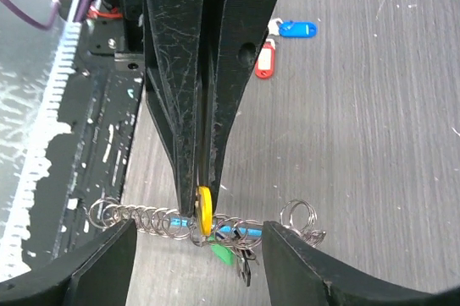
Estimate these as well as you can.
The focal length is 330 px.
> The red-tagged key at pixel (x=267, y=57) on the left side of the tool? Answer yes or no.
No
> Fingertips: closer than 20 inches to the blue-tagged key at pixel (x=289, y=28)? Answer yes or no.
Yes
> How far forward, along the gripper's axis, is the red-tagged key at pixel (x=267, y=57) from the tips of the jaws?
31.0 centimeters
